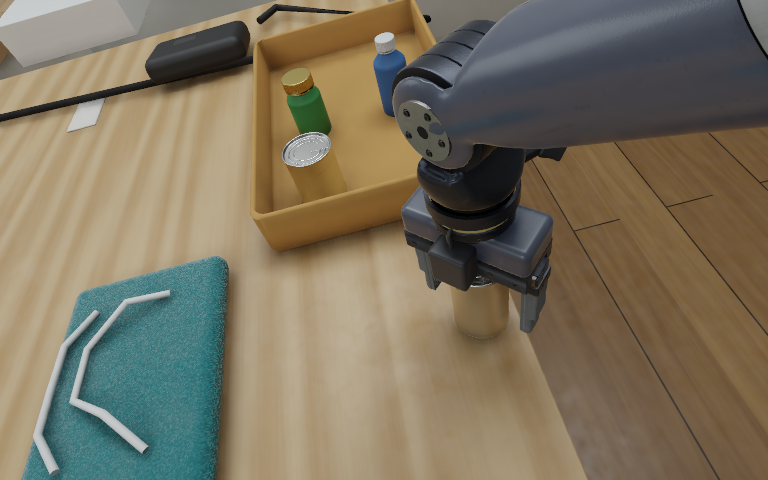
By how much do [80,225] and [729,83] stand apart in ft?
2.713

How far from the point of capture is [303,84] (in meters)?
0.671

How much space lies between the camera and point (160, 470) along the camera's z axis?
0.431 meters

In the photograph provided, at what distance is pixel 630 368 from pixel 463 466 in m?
0.899

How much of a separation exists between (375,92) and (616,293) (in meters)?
0.884

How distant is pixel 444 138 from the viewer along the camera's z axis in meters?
0.262

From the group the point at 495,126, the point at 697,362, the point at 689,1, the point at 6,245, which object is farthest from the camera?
the point at 697,362

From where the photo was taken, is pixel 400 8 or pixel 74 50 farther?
pixel 74 50

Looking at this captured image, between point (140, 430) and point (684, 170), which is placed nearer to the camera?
point (140, 430)

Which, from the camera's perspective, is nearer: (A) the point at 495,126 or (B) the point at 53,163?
(A) the point at 495,126

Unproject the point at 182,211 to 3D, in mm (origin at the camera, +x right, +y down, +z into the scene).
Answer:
(-302, -43, 708)

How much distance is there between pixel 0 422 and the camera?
1.767ft

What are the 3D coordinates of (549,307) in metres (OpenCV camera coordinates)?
(0.447, 0.182, 1.279)

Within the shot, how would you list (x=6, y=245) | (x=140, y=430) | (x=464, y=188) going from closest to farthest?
(x=464, y=188) → (x=140, y=430) → (x=6, y=245)

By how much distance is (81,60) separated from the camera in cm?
113.3

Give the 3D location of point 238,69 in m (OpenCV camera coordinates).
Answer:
(-0.292, -0.342, 0.950)

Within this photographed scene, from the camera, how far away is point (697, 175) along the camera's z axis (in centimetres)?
145.6

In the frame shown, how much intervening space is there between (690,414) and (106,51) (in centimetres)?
159.1

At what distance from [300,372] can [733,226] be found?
1356 mm

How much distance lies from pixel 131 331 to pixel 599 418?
99.9 centimetres

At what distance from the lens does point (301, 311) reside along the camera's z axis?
1.812 feet

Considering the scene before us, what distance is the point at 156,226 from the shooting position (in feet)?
2.291

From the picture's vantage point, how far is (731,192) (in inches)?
54.86
